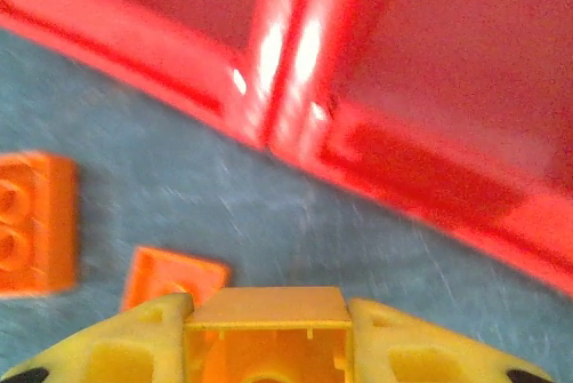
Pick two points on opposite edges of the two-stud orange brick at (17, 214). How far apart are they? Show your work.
Real size ≈ 4.8 cm
Edge pixels: (17, 153), (17, 295)
Size in the image = 295 - 153 = 142 px
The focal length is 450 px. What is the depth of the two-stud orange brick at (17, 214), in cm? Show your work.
Depth = focal length * real size / size in the image = 450 * 4.8 / 142 = 15.2 cm
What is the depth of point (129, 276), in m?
0.167
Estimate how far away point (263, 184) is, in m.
0.166
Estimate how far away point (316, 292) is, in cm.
9.7
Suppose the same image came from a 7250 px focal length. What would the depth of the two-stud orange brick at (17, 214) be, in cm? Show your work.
Depth = focal length * real size / size in the image = 7250 * 4.8 / 142 = 245.1 cm
